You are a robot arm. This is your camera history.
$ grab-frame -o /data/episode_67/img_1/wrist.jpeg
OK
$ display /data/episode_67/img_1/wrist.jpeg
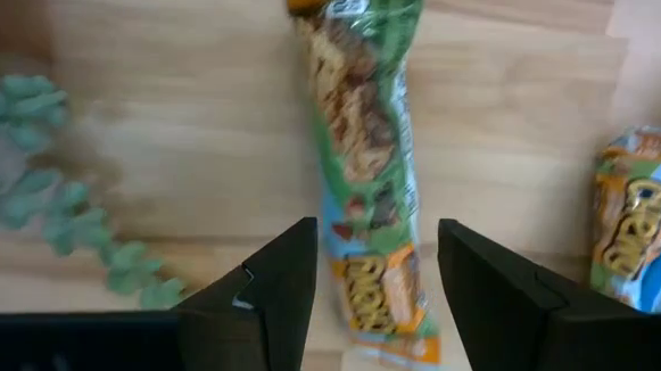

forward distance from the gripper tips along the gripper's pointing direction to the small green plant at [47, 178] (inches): 0.3
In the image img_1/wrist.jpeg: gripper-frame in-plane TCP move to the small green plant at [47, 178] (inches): 4.0 to the left; 0.6 up
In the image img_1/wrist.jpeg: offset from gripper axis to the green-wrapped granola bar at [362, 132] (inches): 0.2 to the left; 1.2 up
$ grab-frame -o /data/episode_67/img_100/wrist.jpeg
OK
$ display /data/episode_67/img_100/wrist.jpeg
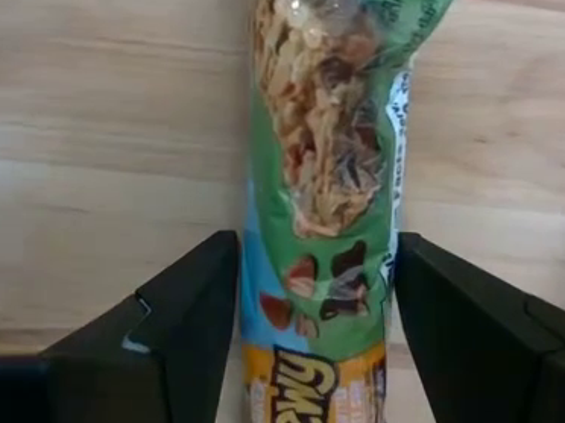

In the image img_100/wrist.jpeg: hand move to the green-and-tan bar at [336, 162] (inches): 0.0 to the right; 1.1 up; 0.8 back
